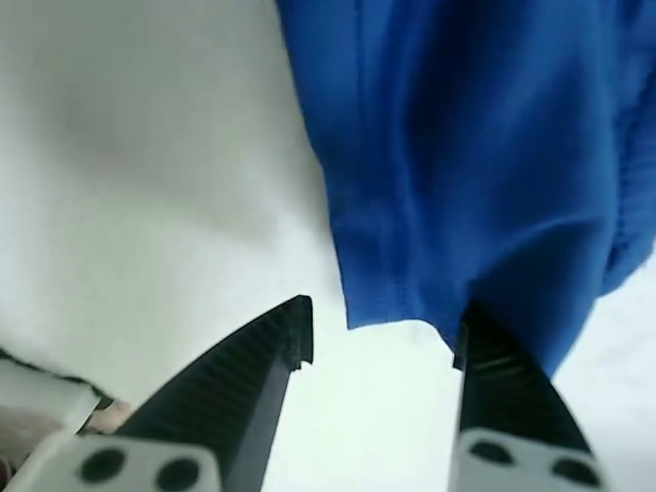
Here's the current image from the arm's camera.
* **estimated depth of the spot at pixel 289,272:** 140 mm
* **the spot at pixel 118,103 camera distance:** 121 mm
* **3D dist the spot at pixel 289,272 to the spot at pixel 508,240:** 63 mm
